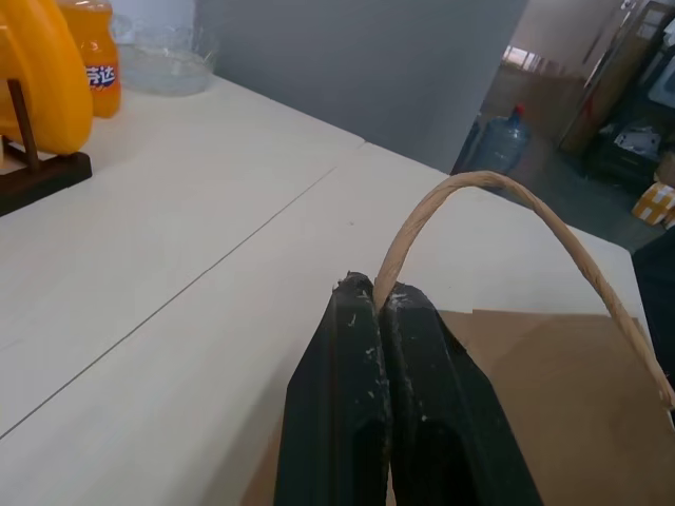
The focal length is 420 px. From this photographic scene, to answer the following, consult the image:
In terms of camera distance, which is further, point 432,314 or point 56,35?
point 56,35

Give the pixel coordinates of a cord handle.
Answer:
[490,179]

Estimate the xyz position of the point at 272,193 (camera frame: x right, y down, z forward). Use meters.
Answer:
(-0.071, -0.068, 0.455)

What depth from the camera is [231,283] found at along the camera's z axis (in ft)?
1.097

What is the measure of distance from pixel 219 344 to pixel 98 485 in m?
0.105

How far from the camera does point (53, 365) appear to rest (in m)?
0.247

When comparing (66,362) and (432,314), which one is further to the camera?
(66,362)

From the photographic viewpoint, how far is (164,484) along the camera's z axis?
213 mm

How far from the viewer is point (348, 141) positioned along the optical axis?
629mm

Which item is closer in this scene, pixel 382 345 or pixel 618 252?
pixel 382 345

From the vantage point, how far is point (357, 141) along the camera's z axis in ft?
2.096

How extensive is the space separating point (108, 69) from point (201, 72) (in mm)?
182

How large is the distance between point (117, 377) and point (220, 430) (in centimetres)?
7.2

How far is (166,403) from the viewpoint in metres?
0.246

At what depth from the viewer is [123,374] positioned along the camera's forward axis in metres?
0.254

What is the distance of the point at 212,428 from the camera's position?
0.793 ft

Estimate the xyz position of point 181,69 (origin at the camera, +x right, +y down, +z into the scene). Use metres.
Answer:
(-0.223, -0.268, 0.591)

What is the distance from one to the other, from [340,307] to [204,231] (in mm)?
327
